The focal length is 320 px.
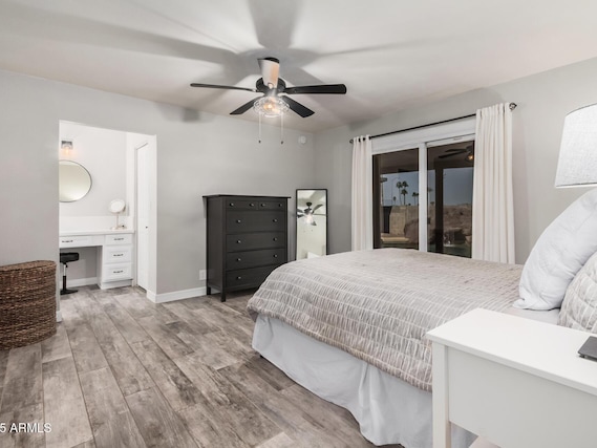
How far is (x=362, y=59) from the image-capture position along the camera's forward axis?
269cm

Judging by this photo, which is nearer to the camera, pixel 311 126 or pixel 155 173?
pixel 155 173

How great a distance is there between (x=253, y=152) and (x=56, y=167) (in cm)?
230

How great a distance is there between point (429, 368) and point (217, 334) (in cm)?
212

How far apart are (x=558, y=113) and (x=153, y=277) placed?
15.2 ft

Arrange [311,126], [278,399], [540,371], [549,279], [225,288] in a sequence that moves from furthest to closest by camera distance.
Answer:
[311,126], [225,288], [278,399], [549,279], [540,371]

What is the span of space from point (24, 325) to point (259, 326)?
6.61ft

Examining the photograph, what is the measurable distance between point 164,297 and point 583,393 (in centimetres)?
404

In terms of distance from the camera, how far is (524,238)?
302cm

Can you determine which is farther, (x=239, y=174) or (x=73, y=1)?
(x=239, y=174)

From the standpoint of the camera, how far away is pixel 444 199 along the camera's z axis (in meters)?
3.75

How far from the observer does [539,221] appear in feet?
9.56

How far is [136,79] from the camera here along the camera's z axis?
10.4 ft

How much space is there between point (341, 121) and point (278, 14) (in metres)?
2.62

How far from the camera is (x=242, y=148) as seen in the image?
458cm

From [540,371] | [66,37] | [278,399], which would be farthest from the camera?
[66,37]

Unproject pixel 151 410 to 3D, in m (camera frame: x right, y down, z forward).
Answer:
(-0.82, 1.04, 1.82)

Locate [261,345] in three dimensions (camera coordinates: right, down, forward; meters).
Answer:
(-0.27, 0.92, 2.42)

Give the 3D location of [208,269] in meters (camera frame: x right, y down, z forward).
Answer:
(-1.19, 0.60, 4.29)

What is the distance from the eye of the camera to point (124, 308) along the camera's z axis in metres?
3.75

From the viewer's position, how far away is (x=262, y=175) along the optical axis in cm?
479

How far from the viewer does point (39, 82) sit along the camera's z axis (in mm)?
3191

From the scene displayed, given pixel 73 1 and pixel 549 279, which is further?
pixel 73 1
